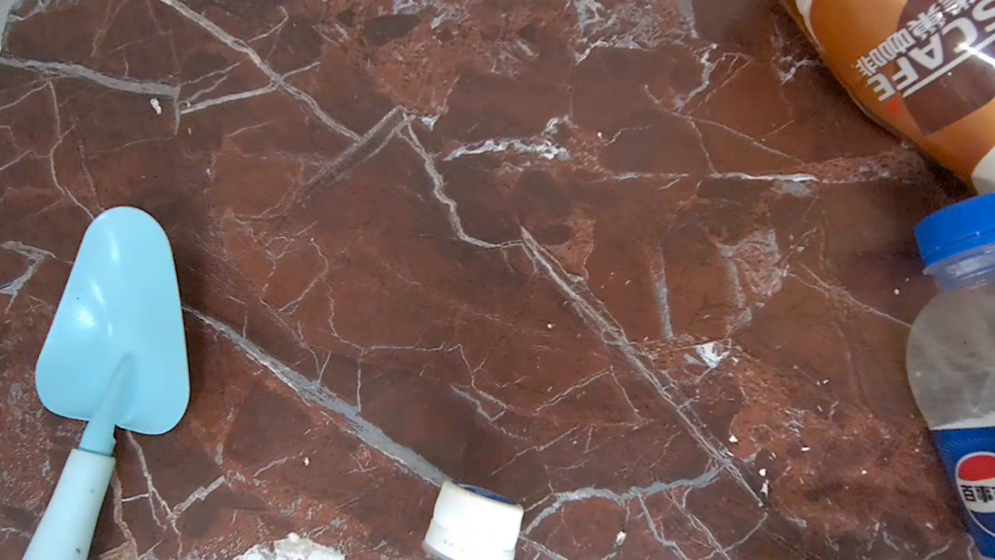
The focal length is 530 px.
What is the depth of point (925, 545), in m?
0.20
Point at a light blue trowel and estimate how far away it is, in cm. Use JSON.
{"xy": [111, 370], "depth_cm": 23.6}
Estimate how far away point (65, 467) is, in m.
0.22
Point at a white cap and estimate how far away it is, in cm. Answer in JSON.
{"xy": [474, 525], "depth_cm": 17.4}
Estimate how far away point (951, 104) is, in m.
0.19
